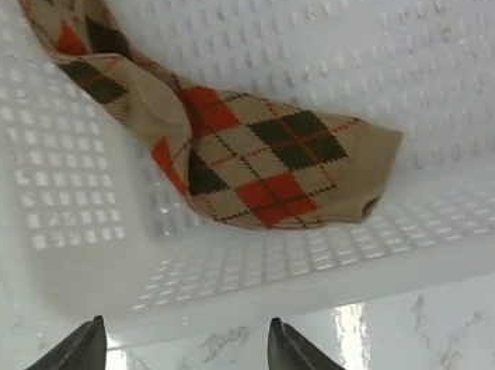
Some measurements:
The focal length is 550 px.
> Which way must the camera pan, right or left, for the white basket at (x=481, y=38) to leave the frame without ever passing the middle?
Left
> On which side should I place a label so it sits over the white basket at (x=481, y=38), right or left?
Right
